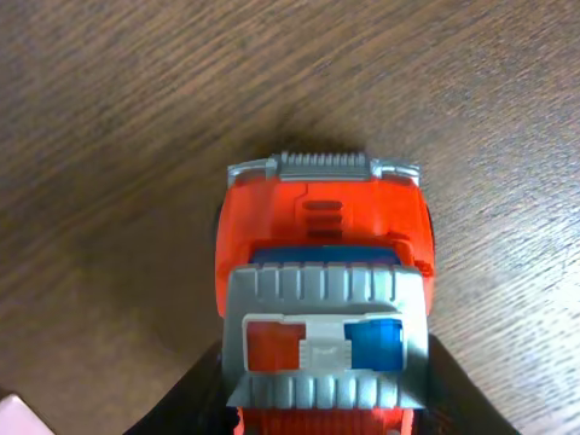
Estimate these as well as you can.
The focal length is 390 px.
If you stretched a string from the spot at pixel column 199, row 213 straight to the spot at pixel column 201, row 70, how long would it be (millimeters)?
About 48 millimeters

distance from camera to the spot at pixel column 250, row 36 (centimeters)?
About 12.7 centimeters

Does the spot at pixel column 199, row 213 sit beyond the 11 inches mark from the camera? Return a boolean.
False

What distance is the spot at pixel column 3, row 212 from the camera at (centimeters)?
About 14.4 centimeters

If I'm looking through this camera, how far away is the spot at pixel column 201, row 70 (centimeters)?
About 13.0 centimeters

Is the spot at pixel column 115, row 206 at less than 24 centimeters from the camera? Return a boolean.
True

